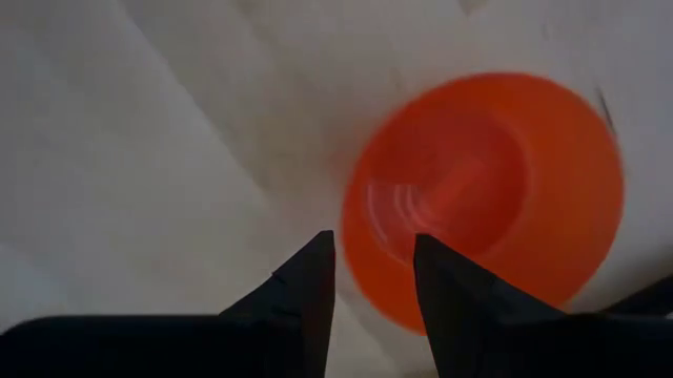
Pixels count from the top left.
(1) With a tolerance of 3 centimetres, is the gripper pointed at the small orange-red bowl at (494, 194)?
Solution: nope
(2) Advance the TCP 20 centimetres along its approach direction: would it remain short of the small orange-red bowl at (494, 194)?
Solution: nope
